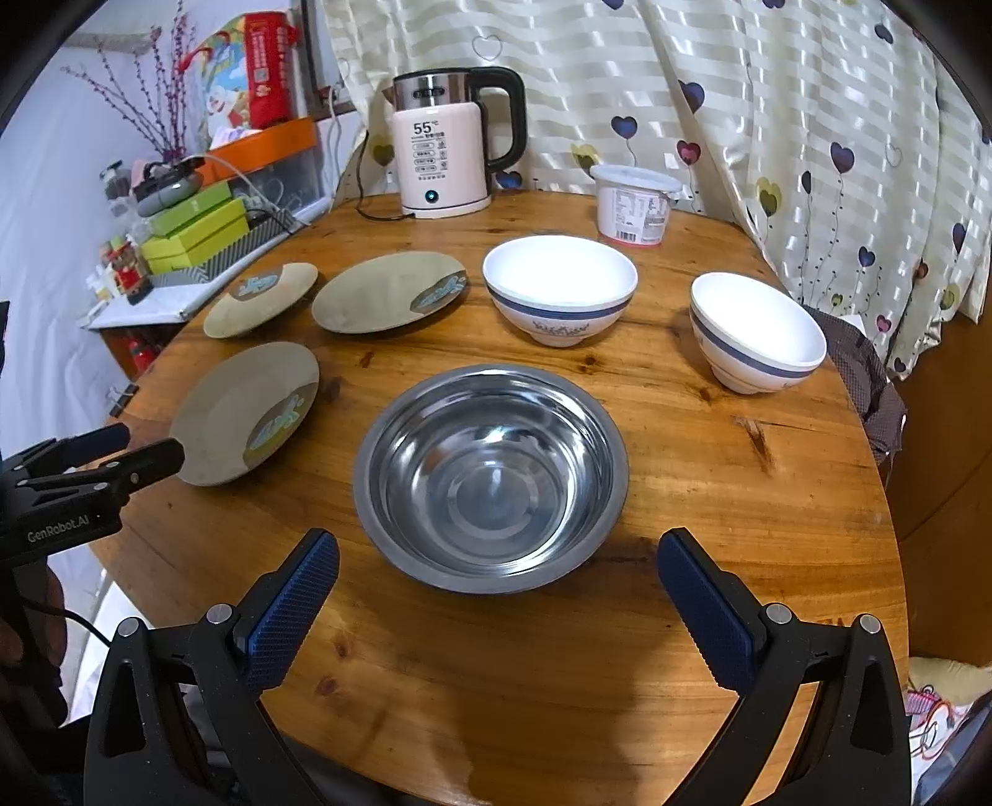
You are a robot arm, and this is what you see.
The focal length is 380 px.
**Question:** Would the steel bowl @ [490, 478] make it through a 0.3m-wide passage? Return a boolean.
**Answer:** true

